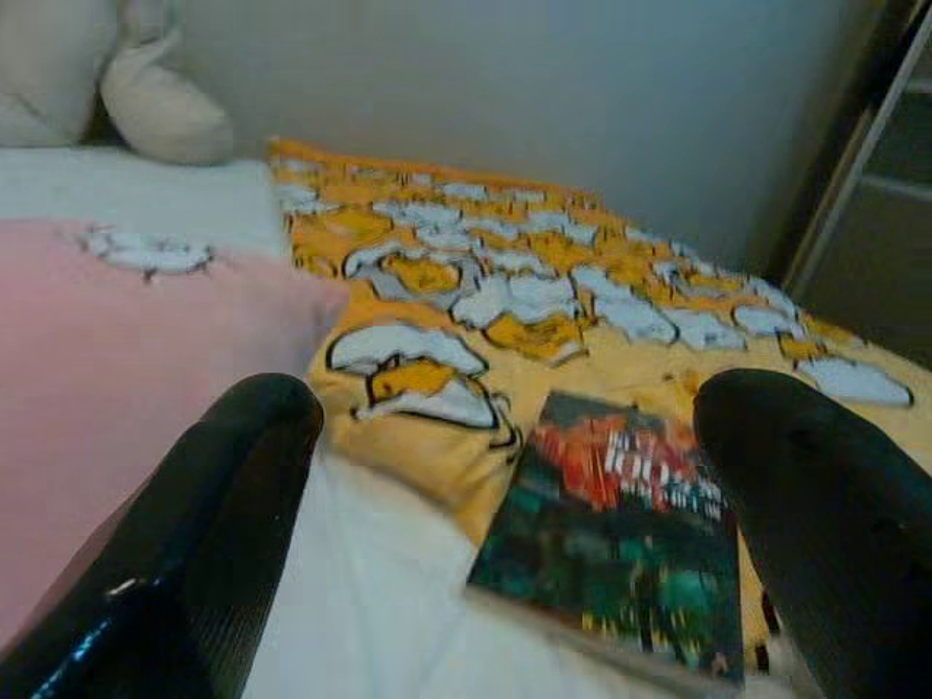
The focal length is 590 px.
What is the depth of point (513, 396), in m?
0.466
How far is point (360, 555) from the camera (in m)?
0.328
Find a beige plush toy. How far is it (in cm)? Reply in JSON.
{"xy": [63, 47], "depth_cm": 90.0}
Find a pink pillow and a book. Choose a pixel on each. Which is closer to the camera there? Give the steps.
Pink pillow: pixel (127, 334), depth: about 25.3 cm
Book: pixel (609, 546), depth: about 33.7 cm
Depths: 25.3 < 33.7
Closer: pink pillow
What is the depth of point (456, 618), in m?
0.302
